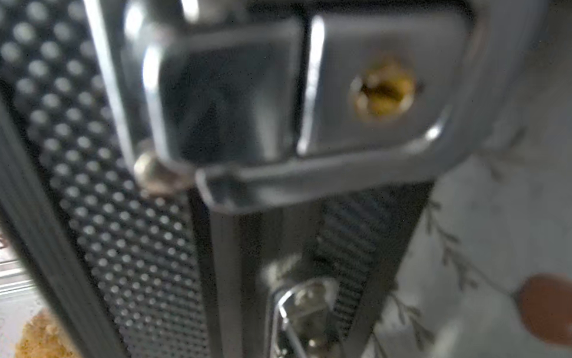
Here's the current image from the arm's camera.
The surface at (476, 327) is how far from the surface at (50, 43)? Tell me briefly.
It comes to 70 mm.
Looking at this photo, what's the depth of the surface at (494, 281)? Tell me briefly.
58 mm or so.
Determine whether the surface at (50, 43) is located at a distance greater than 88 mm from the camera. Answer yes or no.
no
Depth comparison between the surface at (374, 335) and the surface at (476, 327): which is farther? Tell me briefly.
That's the surface at (374, 335).
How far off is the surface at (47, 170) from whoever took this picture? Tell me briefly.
I'd estimate 53 mm.
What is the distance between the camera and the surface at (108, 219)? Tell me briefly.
Roughly 58 mm from the viewpoint.
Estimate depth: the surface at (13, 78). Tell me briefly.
Depth: 47 mm.
